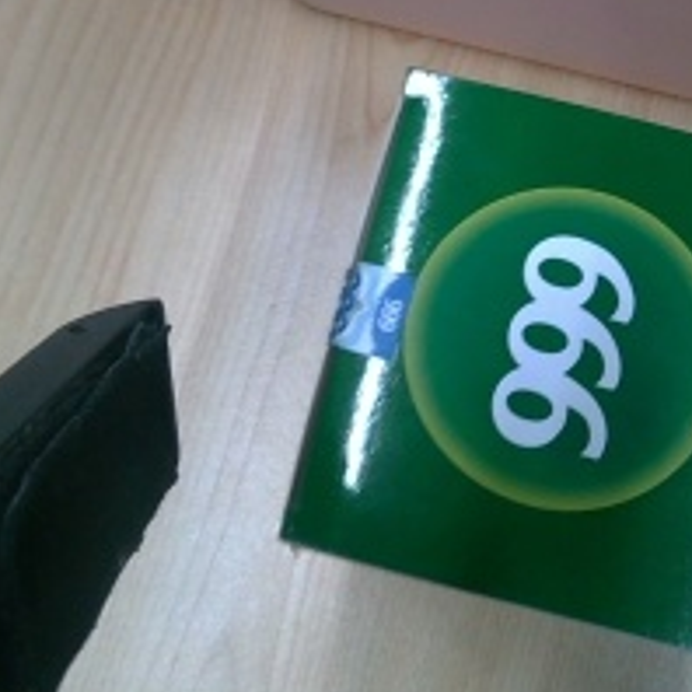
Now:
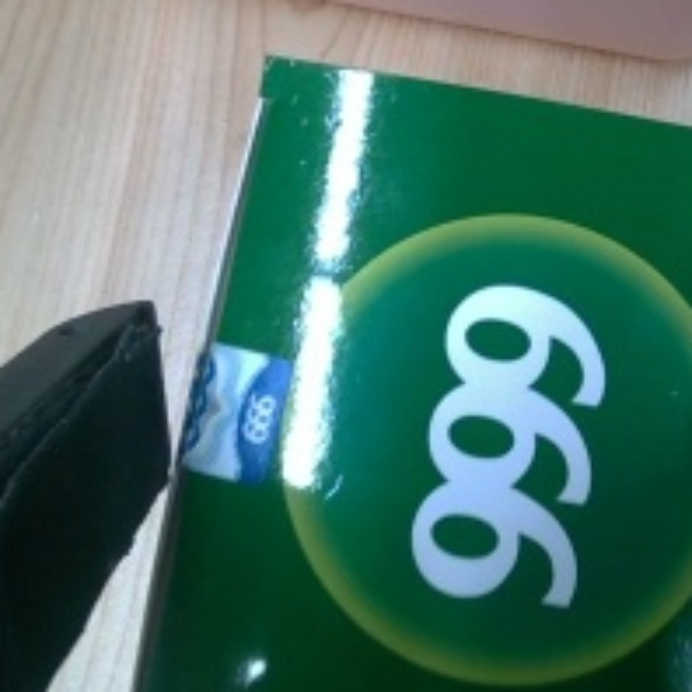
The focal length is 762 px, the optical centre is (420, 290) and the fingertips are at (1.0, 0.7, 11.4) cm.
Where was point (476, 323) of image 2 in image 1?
[545, 260]
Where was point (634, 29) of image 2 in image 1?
[670, 71]
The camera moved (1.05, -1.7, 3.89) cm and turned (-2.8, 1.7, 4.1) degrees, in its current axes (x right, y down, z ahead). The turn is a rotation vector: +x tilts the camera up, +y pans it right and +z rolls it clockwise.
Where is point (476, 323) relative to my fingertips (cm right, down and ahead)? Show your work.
Match in image 1: (545, 260)
Lens distortion: small
Corrected for the turn = (545, 260) rotated by (2.8, -1.7, -4.1) degrees = (518, 215)
Parallax in y = 215 - 323 = -108 px
Pixels from centre = 215 - 290 = -75 px
Depth = (focal length * move down - pixels from centre * move ahead) / parallax = (762 * (-1.7) - (-75) * 3.89) / (-108) = (-1295.4 - (-291.75)) / (-108) = -1003.65 / (-108) = 9.3 cm
Right of the camera = (x - centre x) * depth / focal length = (476 - 420) * 9.3 / 762 = 0.7 cm
Down from the camera = (y - centre y) * depth / focal length = (323 - 290) * 9.3 / 762 = 0.4 cm
From the fingertips = (right, down, depth) - fingertips = (0.7, 0.4, 9.3) - (1.0, 0.7, 11.4) = (-0.3, -0.3, -2.1) cm
Between the fingers? yes
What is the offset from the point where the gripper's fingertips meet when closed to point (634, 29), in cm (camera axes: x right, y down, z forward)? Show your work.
Match in image 1: (670, 71)
Lens distortion: small, but the parallax is too slight for a reliable depth
Depth: about 16.8 cm
Right of the camera = (x - centre x) * depth / focal length = (634 - 420) * 16.8 / 762 = 4.7 cm
Down from the camera = (y - centre y) * depth / focal length = (29 - 290) * 16.8 / 762 = -5.8 cm
From the fingertips = (right, down, depth) - fingertips = (4.7, -5.8, 16.8) - (1.0, 0.7, 11.4) = (3.7, -6.5, 5.4) cm
Between the fingers? no
